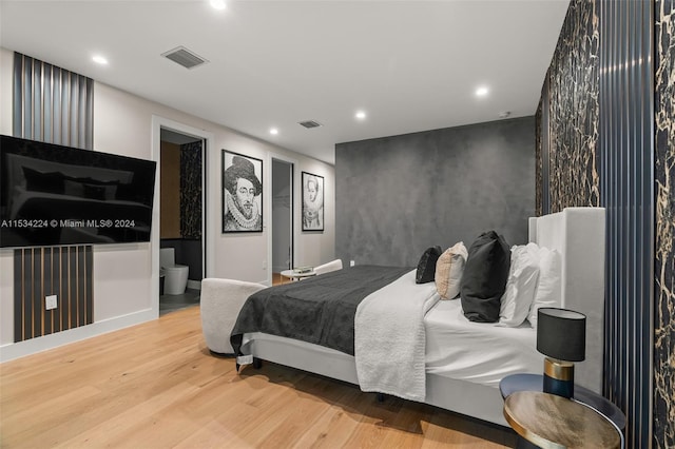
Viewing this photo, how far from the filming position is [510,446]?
166 centimetres

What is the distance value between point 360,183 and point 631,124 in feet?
15.0

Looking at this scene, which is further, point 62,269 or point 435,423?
point 62,269

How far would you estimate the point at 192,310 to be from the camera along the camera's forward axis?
4.33 m

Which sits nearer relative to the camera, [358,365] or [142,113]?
[358,365]

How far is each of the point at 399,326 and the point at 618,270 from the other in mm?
1099

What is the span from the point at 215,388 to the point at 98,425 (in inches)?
26.8

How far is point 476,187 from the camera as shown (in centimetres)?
469

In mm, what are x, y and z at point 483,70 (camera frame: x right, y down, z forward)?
(1491, -1577, 3121)

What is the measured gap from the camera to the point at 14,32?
251 centimetres

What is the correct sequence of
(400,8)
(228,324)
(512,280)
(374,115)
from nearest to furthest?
1. (512,280)
2. (400,8)
3. (228,324)
4. (374,115)

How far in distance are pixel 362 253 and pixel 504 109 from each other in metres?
3.12

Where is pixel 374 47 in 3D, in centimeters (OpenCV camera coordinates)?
(33, -156, 271)

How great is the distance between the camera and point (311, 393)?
87.1 inches

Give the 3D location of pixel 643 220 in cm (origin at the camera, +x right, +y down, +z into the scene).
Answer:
(106, -1, 106)

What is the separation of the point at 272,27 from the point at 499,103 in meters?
3.01

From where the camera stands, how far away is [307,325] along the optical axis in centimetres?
221

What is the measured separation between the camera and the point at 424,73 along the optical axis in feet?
10.4

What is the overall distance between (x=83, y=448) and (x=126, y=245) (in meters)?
2.42

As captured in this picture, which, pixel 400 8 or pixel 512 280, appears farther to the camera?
pixel 400 8

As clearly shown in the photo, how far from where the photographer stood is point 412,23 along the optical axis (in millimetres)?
2387

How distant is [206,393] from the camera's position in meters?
2.19

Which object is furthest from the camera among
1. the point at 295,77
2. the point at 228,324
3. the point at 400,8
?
the point at 295,77
